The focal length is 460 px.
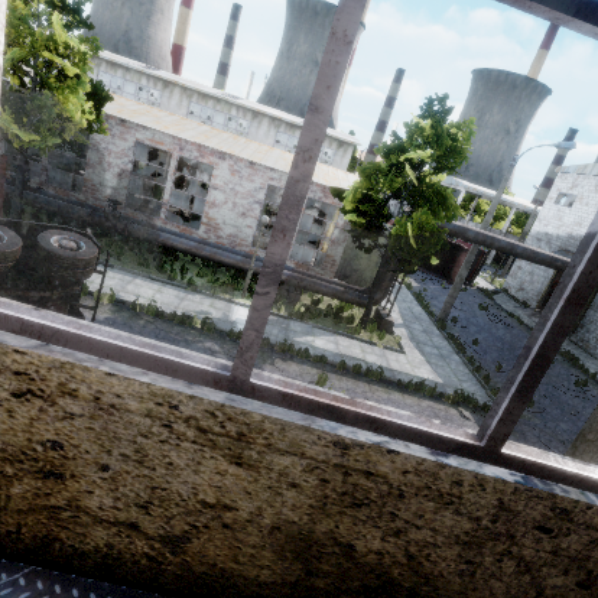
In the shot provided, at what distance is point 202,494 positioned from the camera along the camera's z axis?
1578 millimetres

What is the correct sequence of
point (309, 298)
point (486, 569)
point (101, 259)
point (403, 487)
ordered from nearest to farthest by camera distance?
point (403, 487) → point (486, 569) → point (101, 259) → point (309, 298)

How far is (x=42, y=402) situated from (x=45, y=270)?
1002 cm

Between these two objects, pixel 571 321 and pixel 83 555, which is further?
pixel 83 555

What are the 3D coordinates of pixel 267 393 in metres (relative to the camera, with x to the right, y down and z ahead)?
(-0.11, 0.32, 1.54)

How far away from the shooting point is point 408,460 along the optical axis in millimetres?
1533

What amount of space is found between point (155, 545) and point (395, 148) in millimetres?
16763

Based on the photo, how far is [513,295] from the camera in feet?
135

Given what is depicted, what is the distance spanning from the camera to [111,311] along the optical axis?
46.7 feet

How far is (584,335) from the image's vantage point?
31462mm

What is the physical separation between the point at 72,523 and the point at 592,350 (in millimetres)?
35042

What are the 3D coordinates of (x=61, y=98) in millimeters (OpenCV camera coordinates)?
(-8593, -7135, 17244)

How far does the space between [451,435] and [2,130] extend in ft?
65.3

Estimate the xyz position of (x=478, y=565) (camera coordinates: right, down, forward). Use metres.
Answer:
(0.68, 1.01, 1.68)

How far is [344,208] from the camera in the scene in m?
19.5

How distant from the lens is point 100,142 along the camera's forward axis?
21.7 m

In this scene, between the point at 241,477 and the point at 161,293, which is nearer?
the point at 241,477

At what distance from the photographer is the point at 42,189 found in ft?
66.5

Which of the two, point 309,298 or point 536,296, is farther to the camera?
point 536,296

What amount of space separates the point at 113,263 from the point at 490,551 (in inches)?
730

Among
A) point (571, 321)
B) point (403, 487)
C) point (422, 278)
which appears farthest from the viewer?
point (422, 278)

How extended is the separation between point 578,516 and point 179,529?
144 centimetres

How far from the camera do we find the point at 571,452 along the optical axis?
703 cm
